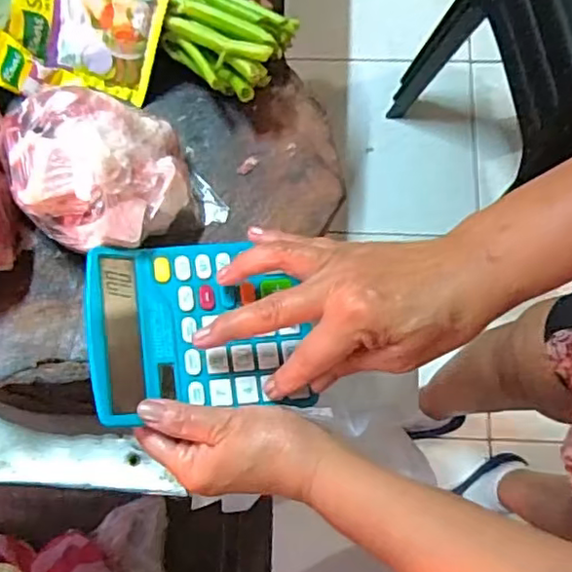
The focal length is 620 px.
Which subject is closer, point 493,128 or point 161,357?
point 161,357

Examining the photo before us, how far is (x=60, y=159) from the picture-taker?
0.380 metres

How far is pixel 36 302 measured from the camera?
42.7cm

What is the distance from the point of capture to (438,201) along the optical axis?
1298 millimetres

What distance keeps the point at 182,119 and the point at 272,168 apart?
80mm

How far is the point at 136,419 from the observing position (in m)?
0.371

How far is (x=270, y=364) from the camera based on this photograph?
16.01 inches

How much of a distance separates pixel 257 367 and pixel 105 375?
0.324 feet

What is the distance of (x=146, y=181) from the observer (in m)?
0.397

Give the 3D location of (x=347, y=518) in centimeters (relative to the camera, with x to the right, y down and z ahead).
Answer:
(3.3, 13.0, 34.5)

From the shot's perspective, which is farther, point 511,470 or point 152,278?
point 511,470

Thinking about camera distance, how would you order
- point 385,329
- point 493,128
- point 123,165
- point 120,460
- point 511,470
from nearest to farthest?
point 385,329 < point 123,165 < point 120,460 < point 511,470 < point 493,128

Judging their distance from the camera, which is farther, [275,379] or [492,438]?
[492,438]

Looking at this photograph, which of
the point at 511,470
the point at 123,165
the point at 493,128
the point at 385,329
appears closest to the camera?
the point at 385,329

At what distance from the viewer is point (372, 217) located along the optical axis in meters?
1.276

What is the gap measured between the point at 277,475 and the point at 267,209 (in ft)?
0.631

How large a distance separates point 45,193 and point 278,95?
0.655ft

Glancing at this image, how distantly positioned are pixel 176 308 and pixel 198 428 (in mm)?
82

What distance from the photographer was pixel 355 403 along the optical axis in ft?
1.431

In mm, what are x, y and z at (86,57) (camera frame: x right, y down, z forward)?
(-153, -173, 468)

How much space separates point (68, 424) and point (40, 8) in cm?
32.2

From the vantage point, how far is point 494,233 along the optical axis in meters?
0.364

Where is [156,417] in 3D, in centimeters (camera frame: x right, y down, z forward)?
(-8.0, 8.1, 37.0)
